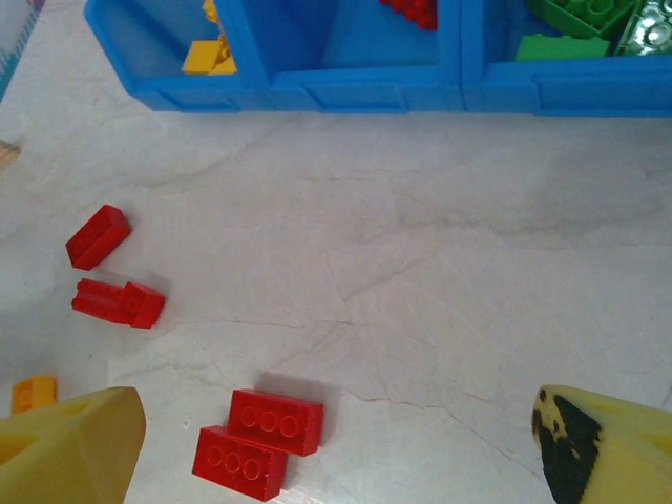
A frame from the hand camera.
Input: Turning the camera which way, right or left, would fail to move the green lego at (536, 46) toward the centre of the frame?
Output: left
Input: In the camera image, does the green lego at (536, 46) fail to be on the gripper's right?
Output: no
